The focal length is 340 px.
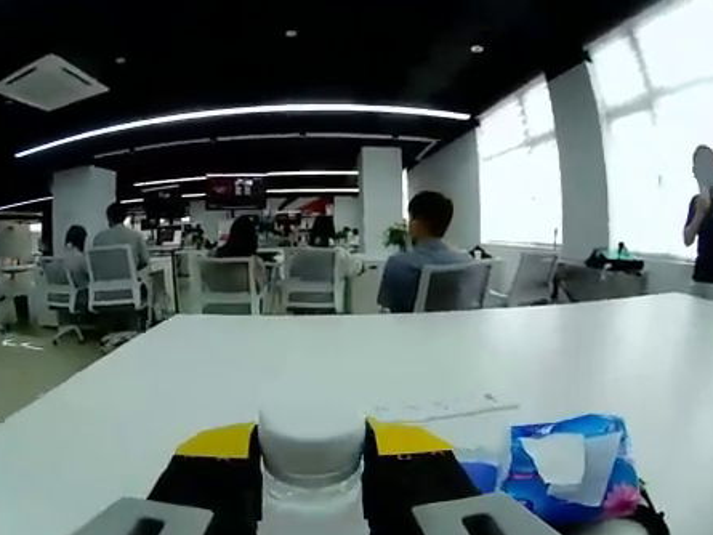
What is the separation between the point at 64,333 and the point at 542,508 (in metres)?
4.513

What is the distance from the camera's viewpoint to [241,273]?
7.758 ft

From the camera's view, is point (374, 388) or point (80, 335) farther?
point (80, 335)

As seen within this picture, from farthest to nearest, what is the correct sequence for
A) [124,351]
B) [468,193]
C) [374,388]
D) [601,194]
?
[468,193] > [601,194] > [124,351] > [374,388]

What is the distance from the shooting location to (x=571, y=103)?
243.0cm

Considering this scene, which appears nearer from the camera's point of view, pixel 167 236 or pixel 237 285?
pixel 237 285

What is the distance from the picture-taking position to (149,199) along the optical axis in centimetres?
320.2

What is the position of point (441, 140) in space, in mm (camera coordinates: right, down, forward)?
(1528, -2213, 5538)

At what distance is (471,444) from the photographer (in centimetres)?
35.4

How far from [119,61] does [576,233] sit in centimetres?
471.0

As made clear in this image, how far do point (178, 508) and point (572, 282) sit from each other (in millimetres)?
2853

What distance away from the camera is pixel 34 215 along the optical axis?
3870mm

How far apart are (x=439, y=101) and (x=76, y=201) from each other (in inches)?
236.52

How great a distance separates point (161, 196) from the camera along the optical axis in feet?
10.546

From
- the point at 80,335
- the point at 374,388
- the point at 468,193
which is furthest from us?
the point at 468,193

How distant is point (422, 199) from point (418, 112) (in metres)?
3.162

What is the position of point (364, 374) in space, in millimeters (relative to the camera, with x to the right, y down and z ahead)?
(17, 190, 587)

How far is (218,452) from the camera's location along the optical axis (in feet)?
0.261

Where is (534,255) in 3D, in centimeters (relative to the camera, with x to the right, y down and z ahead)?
(133.0, -8.7, 227.9)

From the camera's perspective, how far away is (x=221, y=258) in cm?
229.5

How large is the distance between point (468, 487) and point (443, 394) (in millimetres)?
469

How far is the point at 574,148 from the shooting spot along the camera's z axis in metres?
2.520

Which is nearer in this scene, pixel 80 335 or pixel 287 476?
pixel 287 476
